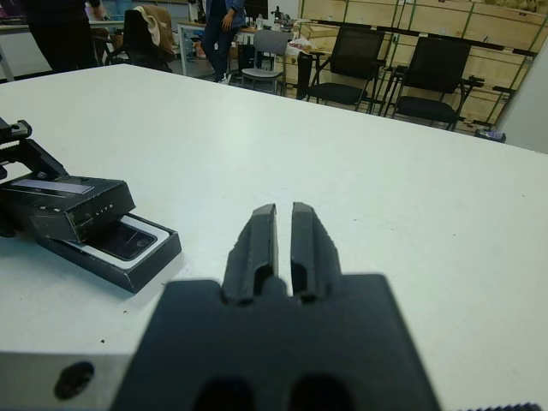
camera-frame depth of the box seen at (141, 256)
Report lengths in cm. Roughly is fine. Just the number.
18
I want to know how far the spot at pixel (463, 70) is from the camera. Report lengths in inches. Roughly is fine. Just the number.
89
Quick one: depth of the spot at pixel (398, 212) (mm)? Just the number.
293
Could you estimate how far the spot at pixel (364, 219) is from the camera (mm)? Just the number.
278
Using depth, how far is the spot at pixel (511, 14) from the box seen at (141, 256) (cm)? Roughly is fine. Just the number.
311
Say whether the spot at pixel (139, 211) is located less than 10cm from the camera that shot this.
No
